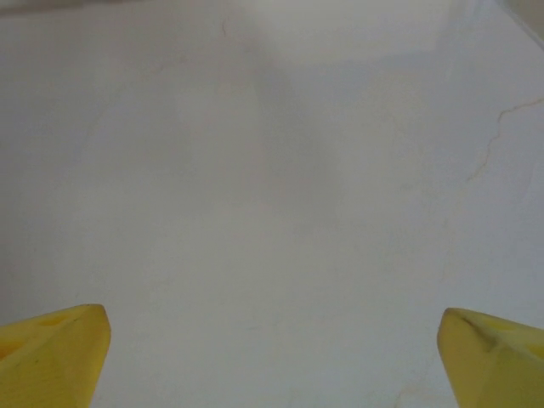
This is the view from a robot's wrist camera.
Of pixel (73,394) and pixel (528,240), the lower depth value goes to pixel (73,394).
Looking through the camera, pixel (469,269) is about 167 mm away.
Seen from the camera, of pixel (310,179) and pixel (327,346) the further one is pixel (310,179).
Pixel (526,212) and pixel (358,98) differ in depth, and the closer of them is pixel (526,212).
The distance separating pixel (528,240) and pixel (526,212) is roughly 18 mm.
